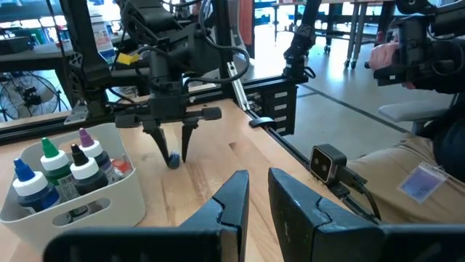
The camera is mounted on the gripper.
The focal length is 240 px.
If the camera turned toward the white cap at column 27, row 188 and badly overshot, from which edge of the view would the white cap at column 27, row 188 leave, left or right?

right

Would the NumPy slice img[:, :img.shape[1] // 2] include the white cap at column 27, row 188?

yes

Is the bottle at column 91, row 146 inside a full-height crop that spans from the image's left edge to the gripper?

yes

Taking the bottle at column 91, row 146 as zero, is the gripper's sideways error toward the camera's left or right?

right

